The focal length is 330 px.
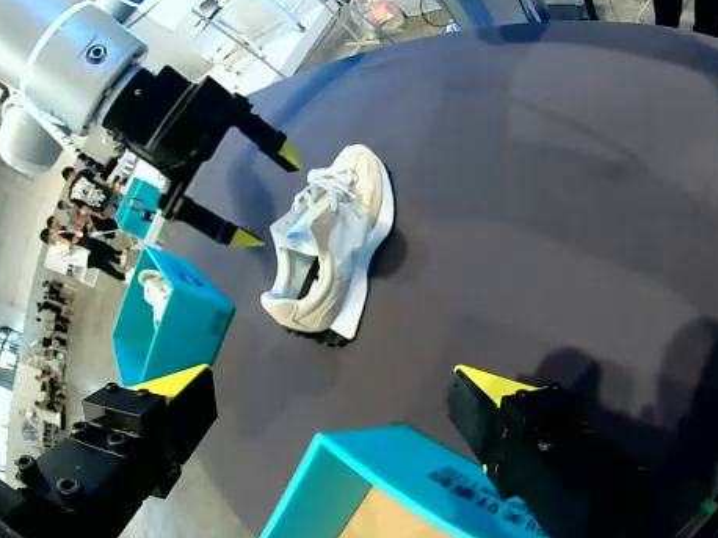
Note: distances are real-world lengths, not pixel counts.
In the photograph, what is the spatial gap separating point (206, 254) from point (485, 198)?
2.248 feet

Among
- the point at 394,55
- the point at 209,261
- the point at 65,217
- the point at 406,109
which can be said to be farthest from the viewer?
the point at 65,217

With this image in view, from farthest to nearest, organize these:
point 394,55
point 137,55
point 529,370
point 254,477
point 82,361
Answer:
point 82,361
point 394,55
point 254,477
point 529,370
point 137,55

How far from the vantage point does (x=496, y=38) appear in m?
0.436

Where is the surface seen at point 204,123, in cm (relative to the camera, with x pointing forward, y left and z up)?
(19.3, 10.5, 9.9)

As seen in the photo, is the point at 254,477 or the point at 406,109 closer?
the point at 254,477

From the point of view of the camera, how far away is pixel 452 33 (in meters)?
0.504

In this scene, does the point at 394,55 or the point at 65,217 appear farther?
the point at 65,217

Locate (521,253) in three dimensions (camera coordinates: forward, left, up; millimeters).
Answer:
(331, -177, 15)

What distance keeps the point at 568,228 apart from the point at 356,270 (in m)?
0.262

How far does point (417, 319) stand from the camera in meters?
0.385

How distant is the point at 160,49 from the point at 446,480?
6190 millimetres

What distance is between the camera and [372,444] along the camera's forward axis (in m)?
0.260

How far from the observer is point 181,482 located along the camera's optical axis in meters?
0.555

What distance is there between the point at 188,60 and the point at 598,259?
585.7 centimetres

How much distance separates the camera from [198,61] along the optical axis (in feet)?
13.422

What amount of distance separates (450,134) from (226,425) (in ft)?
2.024

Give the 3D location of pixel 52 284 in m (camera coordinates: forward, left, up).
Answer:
(5.045, 6.803, -0.512)

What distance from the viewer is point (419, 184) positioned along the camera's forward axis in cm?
44.8

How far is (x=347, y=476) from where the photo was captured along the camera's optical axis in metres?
0.285

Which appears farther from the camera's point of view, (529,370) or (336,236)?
(336,236)

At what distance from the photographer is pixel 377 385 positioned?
0.387m

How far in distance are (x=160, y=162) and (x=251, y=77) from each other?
3690 millimetres
